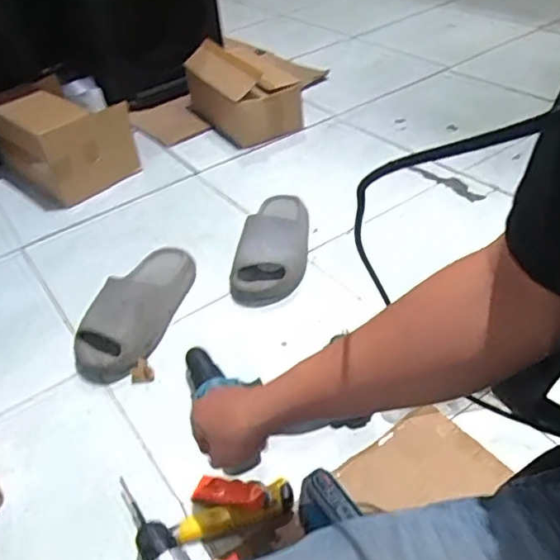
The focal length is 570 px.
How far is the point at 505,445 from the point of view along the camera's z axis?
0.696 m

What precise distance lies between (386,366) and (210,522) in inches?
12.69

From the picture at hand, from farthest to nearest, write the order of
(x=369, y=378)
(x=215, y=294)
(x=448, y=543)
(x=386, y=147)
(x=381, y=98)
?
(x=381, y=98) → (x=386, y=147) → (x=215, y=294) → (x=369, y=378) → (x=448, y=543)

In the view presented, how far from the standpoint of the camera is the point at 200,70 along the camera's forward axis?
150.7cm

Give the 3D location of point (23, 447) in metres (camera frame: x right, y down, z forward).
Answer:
(-0.353, 0.230, 0.778)

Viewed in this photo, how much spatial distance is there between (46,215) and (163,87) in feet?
1.783

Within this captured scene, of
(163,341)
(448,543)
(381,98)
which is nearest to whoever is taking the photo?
(448,543)

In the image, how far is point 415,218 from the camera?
3.701 feet

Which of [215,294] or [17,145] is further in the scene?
[17,145]

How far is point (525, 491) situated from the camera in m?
0.434

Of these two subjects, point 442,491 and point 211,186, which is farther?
point 211,186

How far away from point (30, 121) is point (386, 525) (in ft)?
3.488

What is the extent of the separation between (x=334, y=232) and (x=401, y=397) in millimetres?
643

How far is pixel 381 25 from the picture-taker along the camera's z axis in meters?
2.067

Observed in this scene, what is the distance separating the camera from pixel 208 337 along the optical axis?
900mm

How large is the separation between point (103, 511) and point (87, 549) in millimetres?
48

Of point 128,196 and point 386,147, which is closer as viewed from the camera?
point 128,196

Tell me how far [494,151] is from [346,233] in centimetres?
42.9

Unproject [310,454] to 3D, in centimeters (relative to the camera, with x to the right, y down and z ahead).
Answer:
(3.8, 21.5, 70.8)

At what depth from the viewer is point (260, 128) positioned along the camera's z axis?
6.254 feet

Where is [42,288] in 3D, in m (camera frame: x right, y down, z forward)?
(-0.436, 0.016, 1.038)

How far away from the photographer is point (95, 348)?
860 millimetres

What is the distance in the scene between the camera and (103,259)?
1084 millimetres
